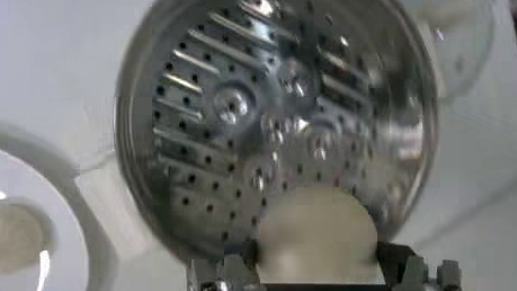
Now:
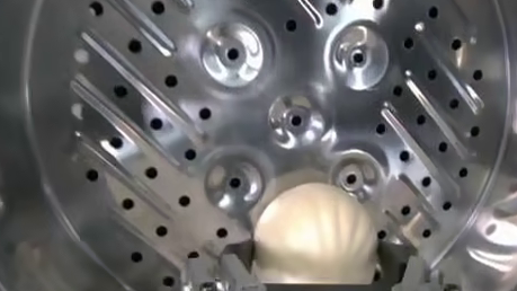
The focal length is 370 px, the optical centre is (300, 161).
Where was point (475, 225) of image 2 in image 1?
[394, 138]
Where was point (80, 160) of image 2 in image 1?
[176, 196]
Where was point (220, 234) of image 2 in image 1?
[263, 203]
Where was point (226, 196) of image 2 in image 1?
[258, 181]
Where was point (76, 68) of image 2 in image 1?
[158, 148]
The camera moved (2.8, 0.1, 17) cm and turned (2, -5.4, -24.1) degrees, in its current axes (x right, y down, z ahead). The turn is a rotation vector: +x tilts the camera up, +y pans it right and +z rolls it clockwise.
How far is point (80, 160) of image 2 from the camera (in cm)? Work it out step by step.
In image 1: (176, 196)
Lens distortion: small
With the camera's turn undone = (176, 196) rotated by (-2, 5.4, 24.1) degrees = (207, 162)
Parallax in x = 207 - 80 = 127 px
Pixels from centre = 207 - 300 = -93 px
Depth = (focal length · move right - pixels from centre · move ahead) / parallax = (370 · 2.8 - (-93) · 17) / 127 = (1036 - (-1581)) / 127 = 2617 / 127 = 20.6 cm
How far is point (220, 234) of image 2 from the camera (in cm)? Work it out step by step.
In image 1: (263, 203)
Lens distortion: small
With the camera's turn undone = (263, 203) rotated by (-2, 5.4, 24.1) degrees = (280, 204)
Parallax in x = 280 - 220 = 60 px
Pixels from centre = 280 - 300 = -20 px
Depth = (focal length · move right - pixels from centre · move ahead) / parallax = (370 · 2.8 - (-20) · 17) / 60 = (1036 - (-340)) / 60 = 1376 / 60 = 22.9 cm
